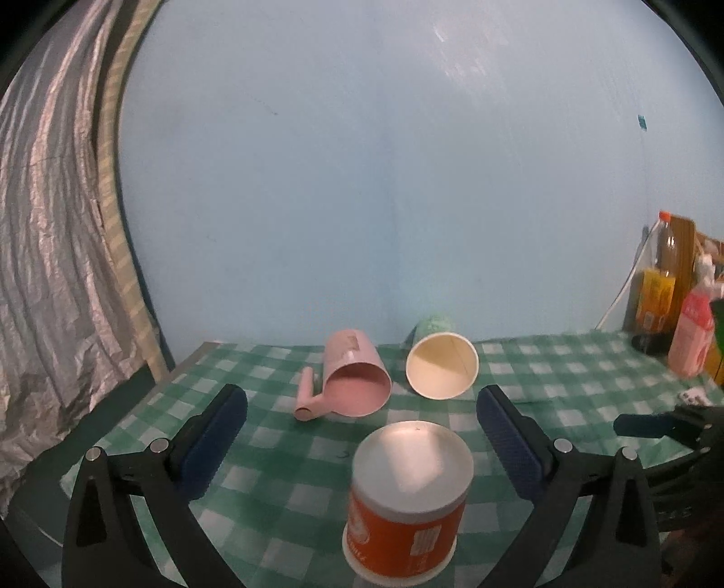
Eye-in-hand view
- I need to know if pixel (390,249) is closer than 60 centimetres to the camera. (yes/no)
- Yes
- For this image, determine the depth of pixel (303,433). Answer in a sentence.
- Pixel (303,433) appears at a camera distance of 27.5 centimetres.
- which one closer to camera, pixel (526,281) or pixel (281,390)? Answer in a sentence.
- In the comparison between pixel (526,281) and pixel (281,390), the closer to the camera is pixel (281,390).
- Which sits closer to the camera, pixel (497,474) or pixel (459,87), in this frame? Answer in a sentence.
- Comparing pixel (497,474) and pixel (459,87), the smaller distance from the camera belongs to pixel (497,474).
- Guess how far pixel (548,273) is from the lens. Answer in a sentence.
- The camera is separated from pixel (548,273) by 40.0 centimetres.
